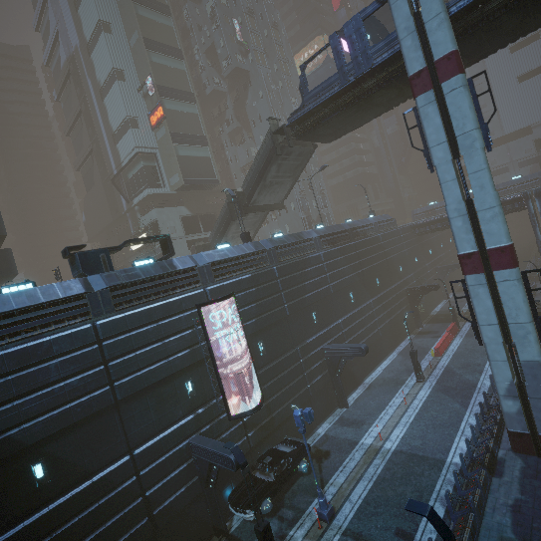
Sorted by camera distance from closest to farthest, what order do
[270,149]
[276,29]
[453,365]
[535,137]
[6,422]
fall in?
[6,422], [270,149], [453,365], [276,29], [535,137]

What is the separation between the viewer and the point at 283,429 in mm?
20867

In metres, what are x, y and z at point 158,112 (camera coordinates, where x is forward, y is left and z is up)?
(38.24, 13.55, 19.26)

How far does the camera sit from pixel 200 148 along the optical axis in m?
41.6

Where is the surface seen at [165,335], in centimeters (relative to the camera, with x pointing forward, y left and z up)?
(1620, 529, -325)

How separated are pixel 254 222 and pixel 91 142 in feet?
104

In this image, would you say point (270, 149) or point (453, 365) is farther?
point (453, 365)

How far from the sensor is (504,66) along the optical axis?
62483 mm

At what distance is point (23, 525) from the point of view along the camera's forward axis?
11431 millimetres

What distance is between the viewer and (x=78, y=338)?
44.3 ft

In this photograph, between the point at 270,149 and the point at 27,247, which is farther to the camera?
the point at 27,247

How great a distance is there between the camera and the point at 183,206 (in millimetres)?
41230

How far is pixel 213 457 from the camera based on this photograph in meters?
14.7

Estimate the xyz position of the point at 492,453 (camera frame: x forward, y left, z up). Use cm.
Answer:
(1568, -1078, -887)

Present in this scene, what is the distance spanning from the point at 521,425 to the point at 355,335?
13881mm

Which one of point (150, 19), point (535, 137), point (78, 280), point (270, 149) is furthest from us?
point (535, 137)

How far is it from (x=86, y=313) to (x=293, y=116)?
1748cm

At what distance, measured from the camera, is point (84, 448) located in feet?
43.3

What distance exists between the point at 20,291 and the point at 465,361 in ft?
99.9

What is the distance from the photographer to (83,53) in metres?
42.0

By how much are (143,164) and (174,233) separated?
30.3ft

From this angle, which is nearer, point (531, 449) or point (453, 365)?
point (531, 449)

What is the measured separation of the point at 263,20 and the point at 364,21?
4405cm
